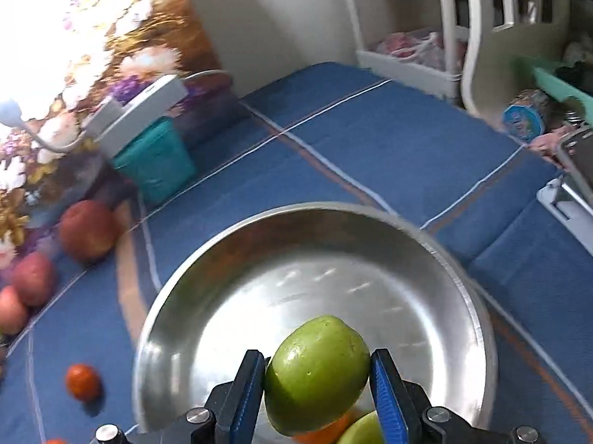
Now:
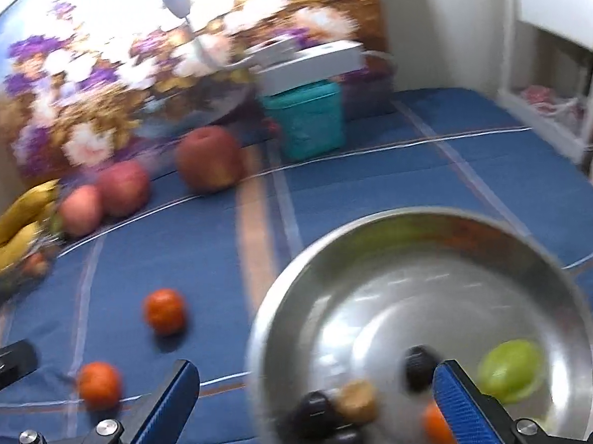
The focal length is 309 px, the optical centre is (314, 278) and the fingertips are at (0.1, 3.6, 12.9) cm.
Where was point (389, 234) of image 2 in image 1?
[228, 255]
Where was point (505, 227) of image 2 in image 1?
[348, 204]
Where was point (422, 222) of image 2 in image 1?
[257, 230]
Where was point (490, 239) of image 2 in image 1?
[331, 223]
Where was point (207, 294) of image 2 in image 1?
[108, 356]
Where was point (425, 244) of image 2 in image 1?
[266, 250]
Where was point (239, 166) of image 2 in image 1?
[113, 228]
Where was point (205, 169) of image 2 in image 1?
[83, 244]
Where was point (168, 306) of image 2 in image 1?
[80, 378]
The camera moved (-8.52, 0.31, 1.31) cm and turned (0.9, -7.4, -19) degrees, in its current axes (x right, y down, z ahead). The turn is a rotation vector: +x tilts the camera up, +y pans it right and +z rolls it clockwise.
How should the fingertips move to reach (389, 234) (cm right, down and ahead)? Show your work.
Same point in image 1: (228, 255)
Lens distortion: small
Corrected for the turn = (228, 255) rotated by (-0.9, 7.4, 19) degrees = (280, 241)
Shift in x = 280 - 389 = -109 px
Pixels from centre = 280 - 314 = -34 px
Depth = (focal length * move right - pixels from centre * move ahead) / shift = (309 * (-8.52) - (-34) * 1.31) / (-109) = (-2632.68 - (-44.54)) / (-109) = -2588.14 / (-109) = 23.7 cm
Right of the camera ≈ 5.9 cm
Down from the camera ≈ -3.5 cm
Offset = (right, down, depth) - fingertips = (5.9, -3.5, 23.7) - (0.1, 3.6, 12.9) = (5.8, -7.1, 10.8) cm
Would the fingertips close on that exact spot? no
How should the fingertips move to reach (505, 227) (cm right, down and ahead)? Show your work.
Same point in image 1: (348, 204)
Lens distortion: too large to triangulate
Estimated depth ≈ 20.3 cm
Right of the camera ≈ 14.7 cm
Down from the camera ≈ -3.9 cm
Offset = (right, down, depth) - fingertips = (14.7, -3.9, 20.3) - (0.1, 3.6, 12.9) = (14.6, -7.5, 7.4) cm
Would the fingertips close on that exact spot? no
